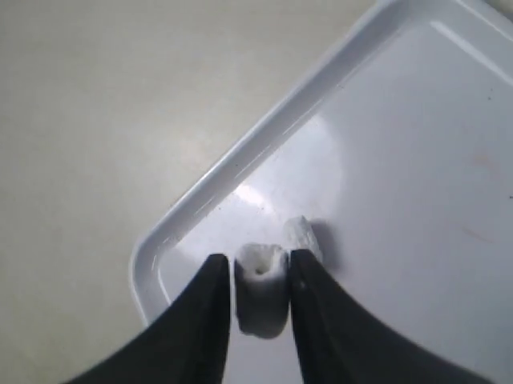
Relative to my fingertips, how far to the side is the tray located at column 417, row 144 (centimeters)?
right by 7.6 centimeters
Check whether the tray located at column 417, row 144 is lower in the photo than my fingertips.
no
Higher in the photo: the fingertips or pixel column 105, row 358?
the fingertips
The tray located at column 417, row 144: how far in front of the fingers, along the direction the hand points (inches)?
around 3.1 inches
